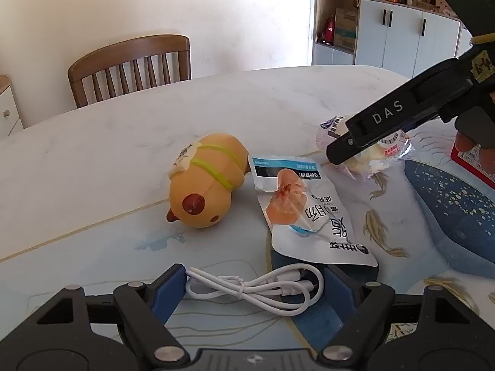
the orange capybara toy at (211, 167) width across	4 centimetres
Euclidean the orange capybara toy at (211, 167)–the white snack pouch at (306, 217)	7 centimetres
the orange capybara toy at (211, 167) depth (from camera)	18 centimetres
